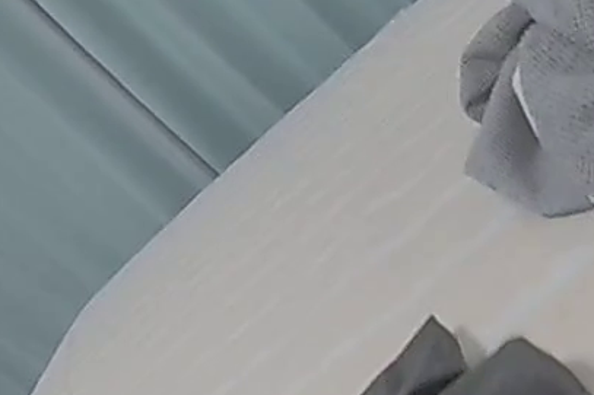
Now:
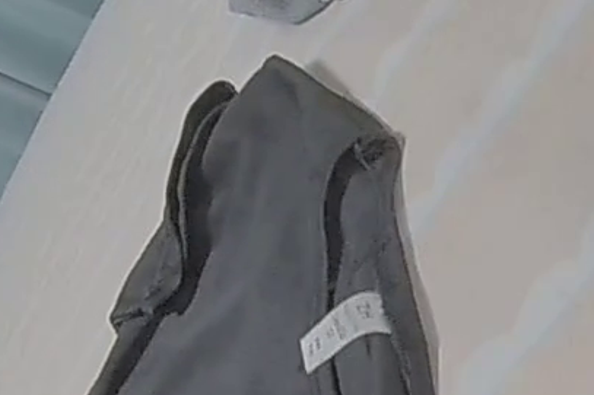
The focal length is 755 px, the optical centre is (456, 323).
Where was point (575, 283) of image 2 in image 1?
out of view
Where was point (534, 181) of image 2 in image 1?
out of view
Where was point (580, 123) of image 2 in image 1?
out of view
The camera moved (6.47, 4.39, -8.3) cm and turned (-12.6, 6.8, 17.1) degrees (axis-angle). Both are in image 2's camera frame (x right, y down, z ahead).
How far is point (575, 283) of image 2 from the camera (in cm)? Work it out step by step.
Match in image 1: out of view, so can't triangulate
Estimated depth ≈ 20.1 cm
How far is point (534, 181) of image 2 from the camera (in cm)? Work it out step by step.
Match in image 1: out of view, so can't triangulate
Estimated depth ≈ 22.5 cm
